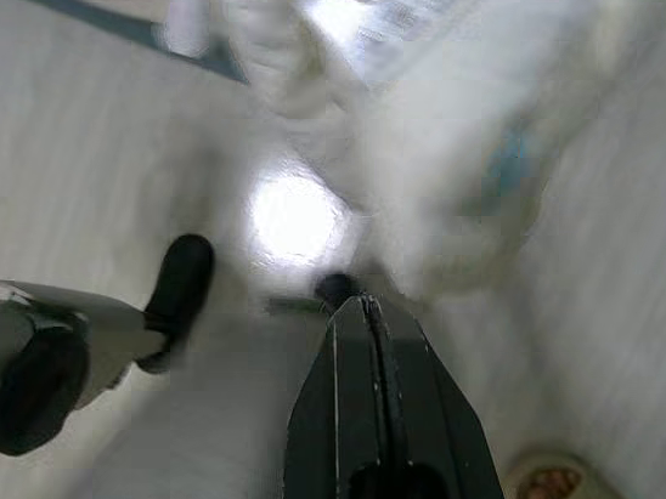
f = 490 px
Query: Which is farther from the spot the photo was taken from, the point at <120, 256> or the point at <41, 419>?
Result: The point at <120, 256>
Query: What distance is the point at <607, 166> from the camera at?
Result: Approximately 0.640 meters
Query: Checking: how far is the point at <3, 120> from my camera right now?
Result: Approximately 0.687 meters
